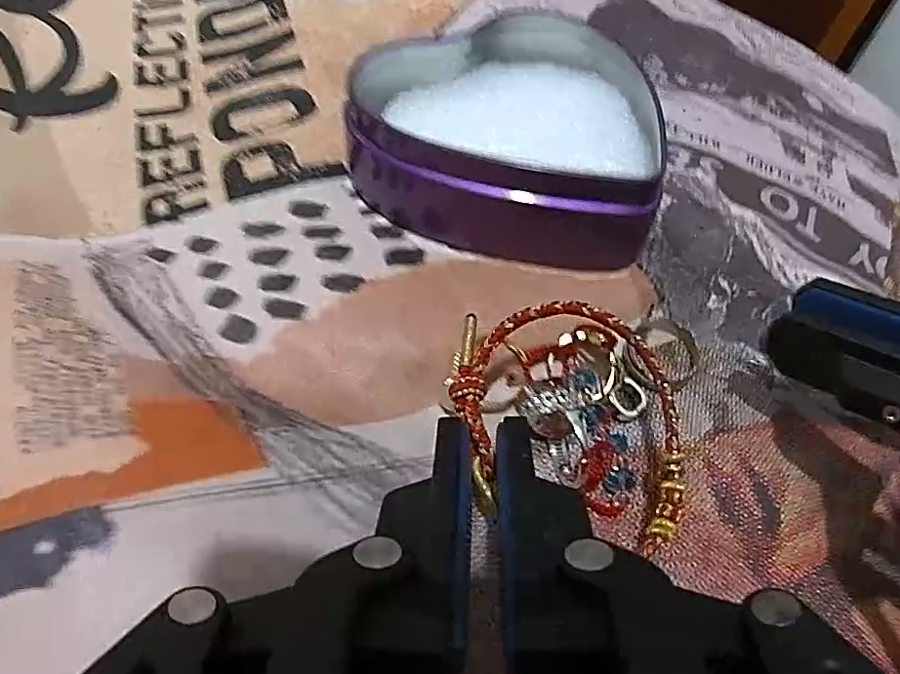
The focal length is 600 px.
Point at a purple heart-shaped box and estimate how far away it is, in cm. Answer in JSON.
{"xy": [455, 196], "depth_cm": 16.4}
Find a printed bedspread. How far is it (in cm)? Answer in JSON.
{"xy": [97, 341], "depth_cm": 12.3}
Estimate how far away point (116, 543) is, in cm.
8.8
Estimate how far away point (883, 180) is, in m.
0.229
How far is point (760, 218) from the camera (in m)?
0.196
